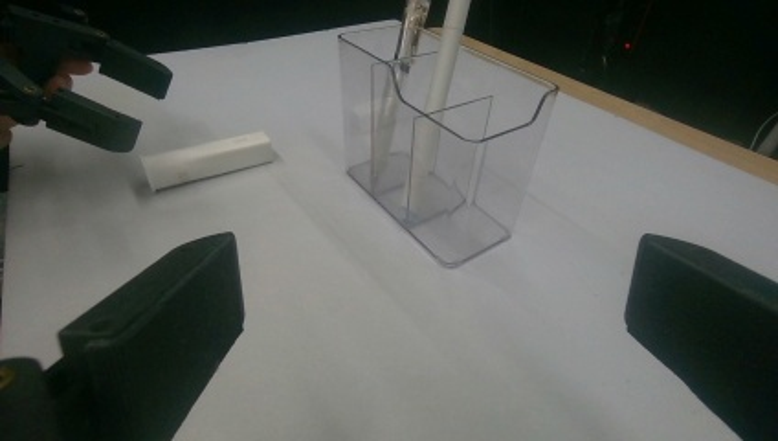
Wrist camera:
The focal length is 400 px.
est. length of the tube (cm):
9
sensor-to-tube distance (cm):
29
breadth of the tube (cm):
2
